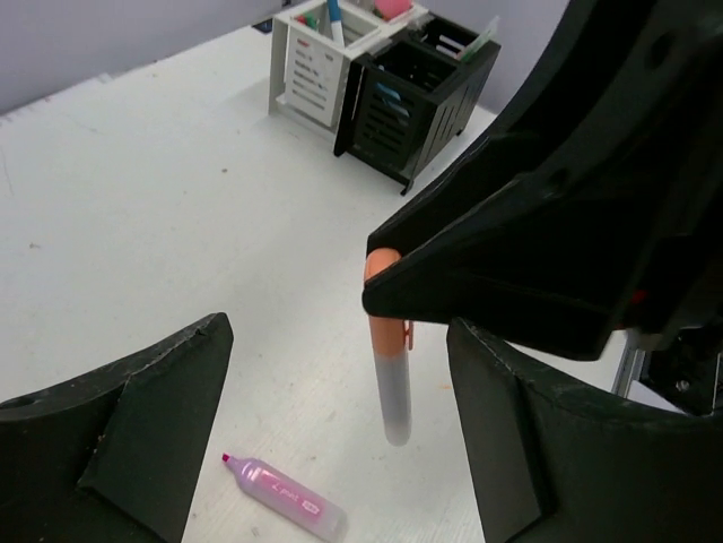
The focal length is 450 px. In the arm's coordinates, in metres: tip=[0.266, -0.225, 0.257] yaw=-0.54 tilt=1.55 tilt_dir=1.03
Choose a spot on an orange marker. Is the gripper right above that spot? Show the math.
Orange marker: pixel (392, 338)
Going straight down, the gripper lands at: (289, 486)
Error right in the image ≈ 0.025 m
Error up in the image ≈ 0.010 m
Image right, in the arm's axes = (cos(yaw), sin(yaw)) = (cos(-0.54), sin(-0.54)) = (0.858, -0.514)
Image up, in the arm's axes = (-sin(yaw), cos(yaw)) = (0.514, 0.858)
Move = error right * image right + error up * image up = 0.025 * (0.858, -0.514) + 0.010 * (0.514, 0.858) = (0.027, -0.004) m
Target = tip + move = (0.266, -0.225) + (0.027, -0.004) = (0.293, -0.229) m
Distance to move = sqrt(0.027^2 + (-0.004)^2) = 0.027 m
Lined up (within 0.02 m)? 0.027 >= 0.02, so no
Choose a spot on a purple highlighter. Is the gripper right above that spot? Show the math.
Purple highlighter: pixel (264, 483)
Going straight down, the gripper lands at: (289, 486)
Error right in the image ≈ -0.019 m
Error up in the image ≈ 0.001 m
Image right, in the arm's axes = (cos(yaw), sin(yaw)) = (cos(-0.54), sin(-0.54)) = (0.858, -0.514)
Image up, in the arm's axes = (-sin(yaw), cos(yaw)) = (0.514, 0.858)
Move = error right * image right + error up * image up = -0.019 * (0.858, -0.514) + 0.001 * (0.514, 0.858) = (-0.016, 0.011) m
Target = tip + move = (0.266, -0.225) + (-0.016, 0.011) = (0.250, -0.214) m
Distance to move = sqrt((-0.016)^2 + 0.011^2) = 0.019 m
Lined up (within 0.02 m)? 0.019 < 0.02, so yes
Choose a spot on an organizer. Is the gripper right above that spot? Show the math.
Organizer: pixel (412, 96)
Going straight down, the gripper lands at: (289, 486)
Error right in the image ≈ 0.085 m
Error up in the image ≈ 0.352 m
Image right, in the arm's axes = (cos(yaw), sin(yaw)) = (cos(-0.54), sin(-0.54)) = (0.858, -0.514)
Image up, in the arm's axes = (-sin(yaw), cos(yaw)) = (0.514, 0.858)
Move = error right * image right + error up * image up = 0.085 * (0.858, -0.514) + 0.352 * (0.514, 0.858) = (0.254, 0.258) m
Target = tip + move = (0.266, -0.225) + (0.254, 0.258) = (0.520, 0.033) m
Distance to move = sqrt(0.254^2 + 0.258^2) = 0.362 m
Lined up (within 0.02 m)? 0.362 >= 0.02, so no
